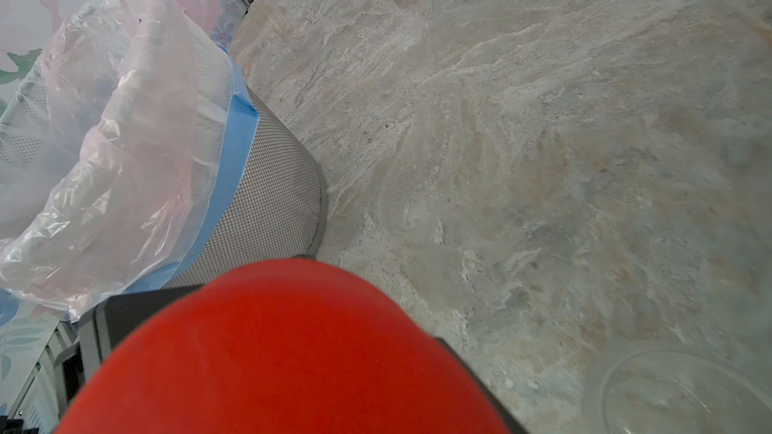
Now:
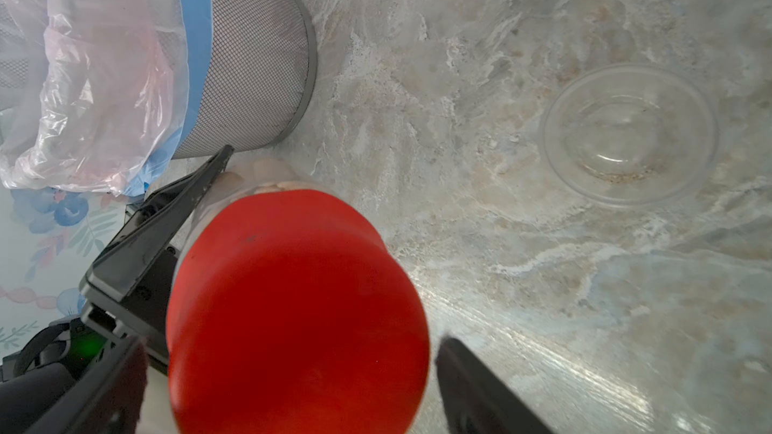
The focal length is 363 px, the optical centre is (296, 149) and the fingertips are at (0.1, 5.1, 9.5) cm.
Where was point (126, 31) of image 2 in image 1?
[165, 152]
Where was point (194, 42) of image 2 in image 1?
[223, 181]
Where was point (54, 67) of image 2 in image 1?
[82, 166]
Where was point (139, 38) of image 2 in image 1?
[174, 162]
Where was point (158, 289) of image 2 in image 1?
out of view
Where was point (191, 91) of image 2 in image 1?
[203, 227]
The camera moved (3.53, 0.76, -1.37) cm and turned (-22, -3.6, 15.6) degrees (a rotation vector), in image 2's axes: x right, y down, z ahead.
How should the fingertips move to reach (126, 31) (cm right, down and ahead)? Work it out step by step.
Match in image 1: (165, 152)
Lens distortion: small
With the camera's turn undone = (165, 152) rotated by (22, 3.6, -15.6) degrees = (170, 44)
Shift in x = 170 - 126 = 44 px
Pixels from centre = 170 - 296 = -126 px
Depth = (focal length * move right - pixels from centre * move ahead) / shift = (363 * 3.53 - (-126) * (-1.37)) / 44 = (1281.39 - 172.62) / 44 = 1108.77 / 44 = 25.2 cm
Right of the camera ~ -11.7 cm
Down from the camera ~ -7.7 cm
From the fingertips = (right, down, depth) - fingertips = (-11.7, -7.7, 25.2) - (0.1, 5.1, 9.5) = (-11.8, -12.8, 15.7) cm
Is that point where the fingertips would close? no
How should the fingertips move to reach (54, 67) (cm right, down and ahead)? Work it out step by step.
Match in image 1: (82, 166)
Lens distortion: small
With the camera's turn undone = (82, 166) rotated by (22, 3.6, -15.6) degrees = (100, 81)
Shift in x = 100 - 54 = 46 px
Pixels from centre = 100 - 296 = -196 px
Depth = (focal length * move right - pixels from centre * move ahead) / shift = (363 * 3.53 - (-196) * (-1.37)) / 46 = (1281.39 - 268.52) / 46 = 1012.87 / 46 = 22.0 cm
Right of the camera ~ -14.6 cm
Down from the camera ~ -4.7 cm
From the fingertips = (right, down, depth) - fingertips = (-14.6, -4.7, 22.0) - (0.1, 5.1, 9.5) = (-14.7, -9.8, 12.5) cm
Is that point where the fingertips would close? no
